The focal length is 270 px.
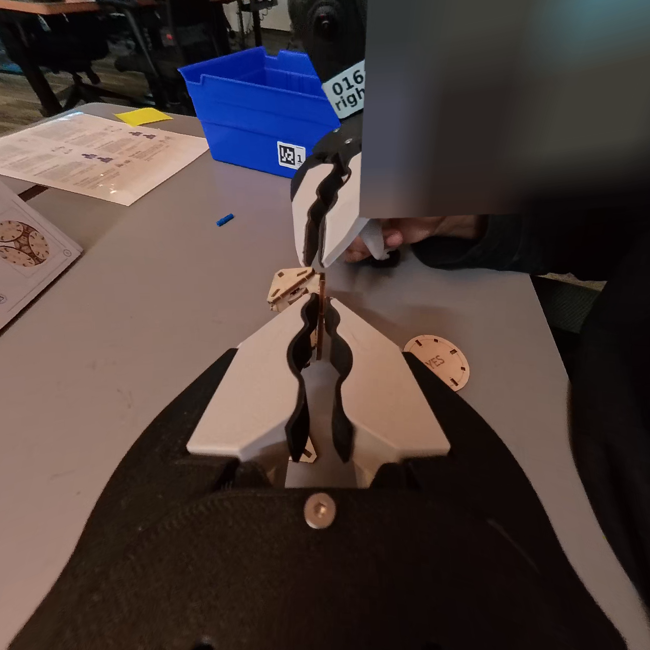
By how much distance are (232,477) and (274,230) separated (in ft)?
0.975

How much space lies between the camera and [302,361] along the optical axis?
0.103m

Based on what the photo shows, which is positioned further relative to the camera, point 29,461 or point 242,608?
point 29,461

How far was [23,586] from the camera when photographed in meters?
0.131

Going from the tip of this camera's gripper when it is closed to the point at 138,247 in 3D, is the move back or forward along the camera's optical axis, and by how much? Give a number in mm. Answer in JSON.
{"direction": "forward", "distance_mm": 131}

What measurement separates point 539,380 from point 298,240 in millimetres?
218

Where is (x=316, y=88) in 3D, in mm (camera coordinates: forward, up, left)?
(457, 395, 15)

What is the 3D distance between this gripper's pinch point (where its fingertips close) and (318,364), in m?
0.077

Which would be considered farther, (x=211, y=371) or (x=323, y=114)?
(x=323, y=114)

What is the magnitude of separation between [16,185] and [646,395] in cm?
63.9

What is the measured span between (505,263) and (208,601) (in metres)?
0.333

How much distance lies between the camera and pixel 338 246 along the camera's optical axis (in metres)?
0.148

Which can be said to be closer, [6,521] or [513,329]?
[6,521]

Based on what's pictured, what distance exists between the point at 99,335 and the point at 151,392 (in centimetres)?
7.3

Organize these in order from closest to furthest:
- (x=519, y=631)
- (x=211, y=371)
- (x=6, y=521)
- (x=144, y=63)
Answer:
(x=519, y=631) → (x=211, y=371) → (x=6, y=521) → (x=144, y=63)

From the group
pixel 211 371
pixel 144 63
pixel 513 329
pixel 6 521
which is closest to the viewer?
pixel 211 371

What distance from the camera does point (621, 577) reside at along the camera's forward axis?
14.7 cm

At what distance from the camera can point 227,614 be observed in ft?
0.128

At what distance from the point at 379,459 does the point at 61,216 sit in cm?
41.9

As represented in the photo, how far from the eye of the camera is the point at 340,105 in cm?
21.8

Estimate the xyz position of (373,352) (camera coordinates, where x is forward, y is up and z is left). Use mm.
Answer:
(95, -9, -17)

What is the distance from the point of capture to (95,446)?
16.9 cm

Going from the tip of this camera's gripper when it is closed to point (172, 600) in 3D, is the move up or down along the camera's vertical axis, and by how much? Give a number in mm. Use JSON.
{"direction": "down", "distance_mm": 55}

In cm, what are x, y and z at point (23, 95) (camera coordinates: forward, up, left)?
(232.4, 195.2, 256.6)

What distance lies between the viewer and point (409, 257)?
0.994ft

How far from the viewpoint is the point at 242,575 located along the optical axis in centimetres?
4.3

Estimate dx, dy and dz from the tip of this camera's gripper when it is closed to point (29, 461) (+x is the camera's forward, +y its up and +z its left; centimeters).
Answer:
(0.9, -9.6, 17.6)
